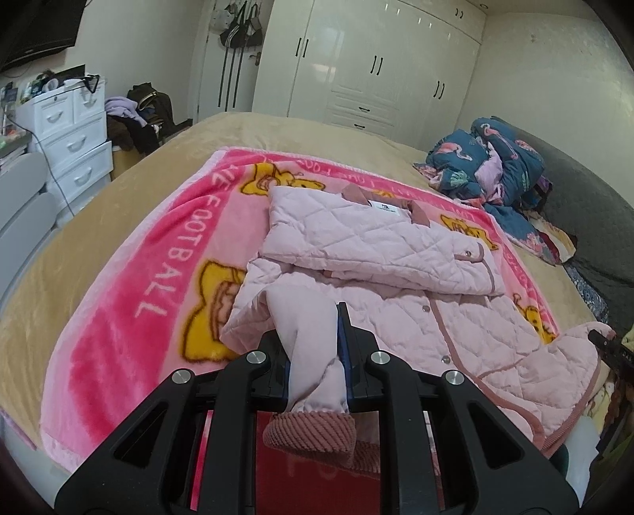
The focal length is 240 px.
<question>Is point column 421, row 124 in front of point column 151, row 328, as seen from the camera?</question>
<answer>no</answer>
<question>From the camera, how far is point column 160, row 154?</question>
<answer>26.5 inches</answer>
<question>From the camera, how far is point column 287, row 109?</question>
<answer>90.0 inches</answer>
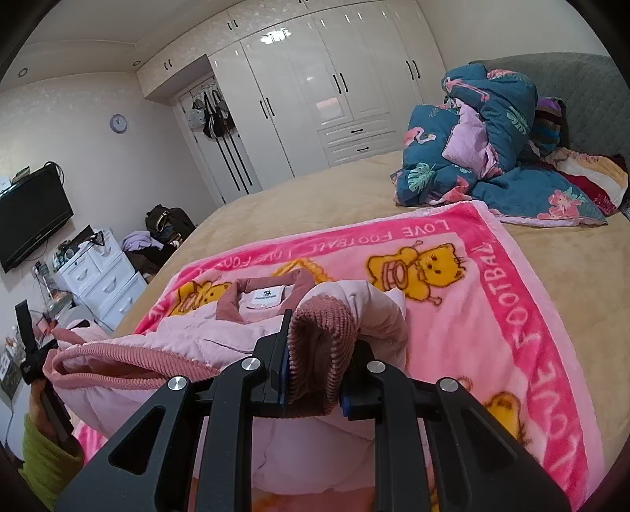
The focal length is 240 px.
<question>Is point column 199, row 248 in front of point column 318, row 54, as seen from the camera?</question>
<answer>yes</answer>
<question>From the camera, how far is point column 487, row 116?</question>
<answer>22.0 inches</answer>
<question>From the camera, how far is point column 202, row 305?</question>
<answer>22.6 inches</answer>
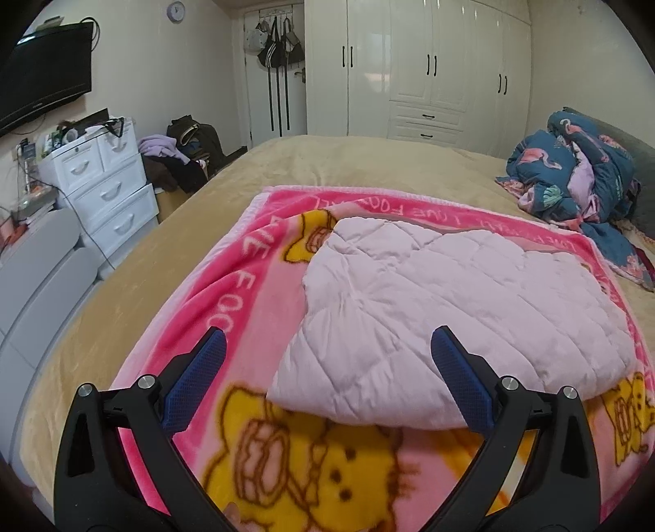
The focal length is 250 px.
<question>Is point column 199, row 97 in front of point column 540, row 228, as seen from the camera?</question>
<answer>no</answer>
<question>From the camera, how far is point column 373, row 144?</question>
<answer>49.9 inches</answer>
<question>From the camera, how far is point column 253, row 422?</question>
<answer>8.7 inches</answer>
